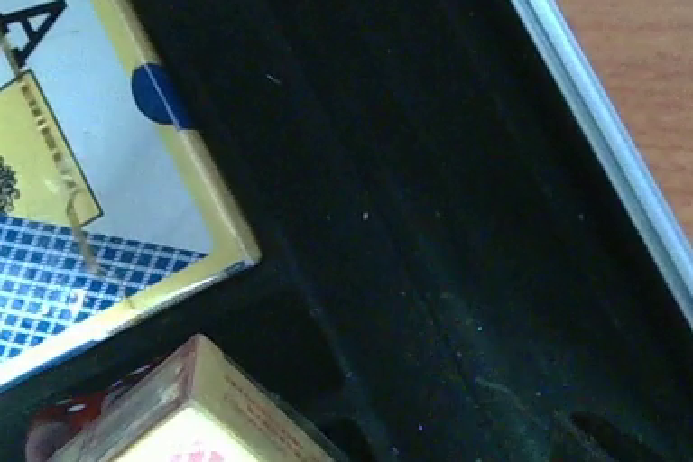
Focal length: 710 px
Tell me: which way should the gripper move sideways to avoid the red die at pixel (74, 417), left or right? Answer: right
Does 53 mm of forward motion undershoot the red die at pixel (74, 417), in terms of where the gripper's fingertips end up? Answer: no
